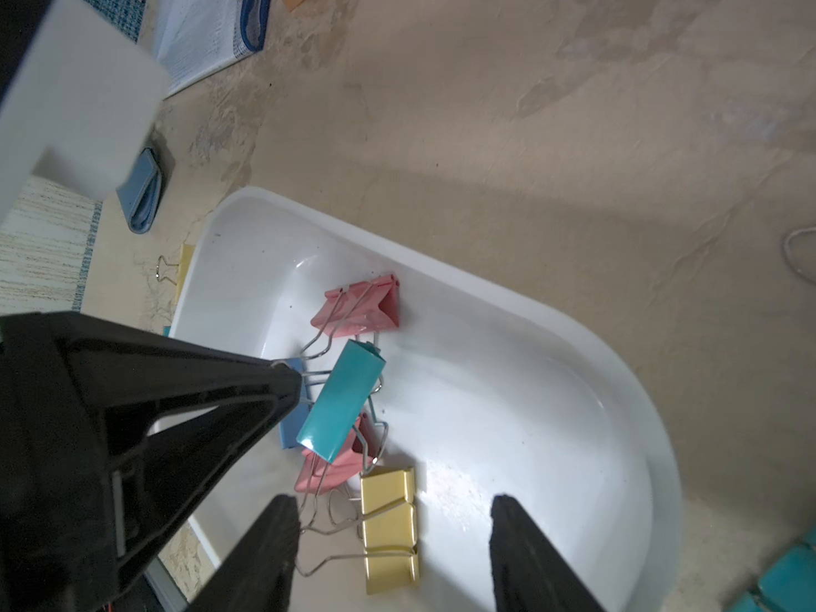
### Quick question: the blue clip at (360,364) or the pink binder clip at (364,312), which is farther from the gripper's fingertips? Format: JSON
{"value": "pink binder clip"}

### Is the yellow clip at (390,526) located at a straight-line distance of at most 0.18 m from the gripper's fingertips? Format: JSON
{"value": true}

